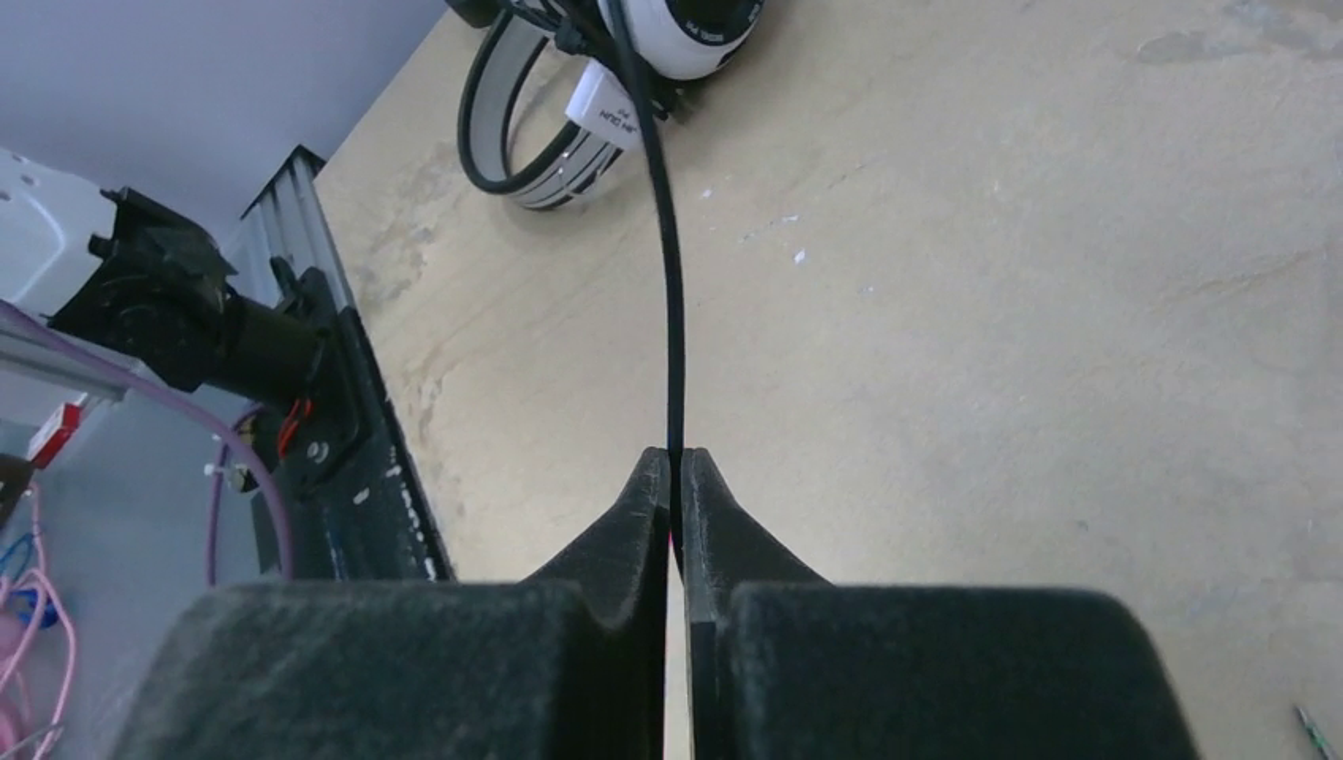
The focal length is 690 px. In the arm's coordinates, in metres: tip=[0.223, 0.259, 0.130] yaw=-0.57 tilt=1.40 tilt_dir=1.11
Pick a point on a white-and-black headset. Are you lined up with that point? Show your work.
White-and-black headset: at (692, 32)
Spot straight below the gripper: (869, 564)
Offset right in the picture ≈ -0.032 m
Offset up in the picture ≈ 0.239 m
Picture right, in the arm's axes = (cos(yaw), sin(yaw)) = (cos(-0.57), sin(-0.57)) = (0.842, -0.540)
Picture up, in the arm's axes = (-sin(yaw), cos(yaw)) = (0.540, 0.842)
Move = offset right × picture right + offset up × picture up = -0.032 × (0.842, -0.540) + 0.239 × (0.540, 0.842) = (0.102, 0.219) m
Target = tip + move = (0.223, 0.259) + (0.102, 0.219) = (0.325, 0.478) m
Length of the move = √(0.102² + 0.219²) = 0.242 m
Lined up (within 0.02 m)? 0.242 ≥ 0.02, so no
